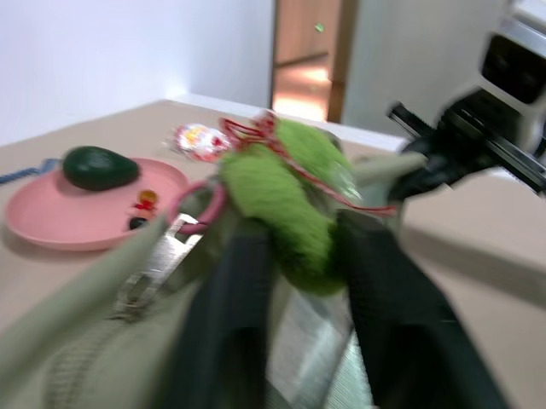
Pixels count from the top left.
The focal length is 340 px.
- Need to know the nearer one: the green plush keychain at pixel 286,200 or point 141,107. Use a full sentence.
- Comparing the green plush keychain at pixel 286,200 and point 141,107, the smaller distance from the camera belongs to the green plush keychain at pixel 286,200.
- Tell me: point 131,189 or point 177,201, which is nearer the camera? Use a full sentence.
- From the camera's viewpoint, the closer of point 131,189 and point 177,201 is point 177,201.
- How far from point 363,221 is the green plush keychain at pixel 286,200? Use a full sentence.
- The vector from the green plush keychain at pixel 286,200 to point 363,221 has a length of 2.1 centimeters.
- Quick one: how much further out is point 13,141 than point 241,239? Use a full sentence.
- How much farther point 13,141 is than point 241,239 from the camera: 47.9 centimeters.
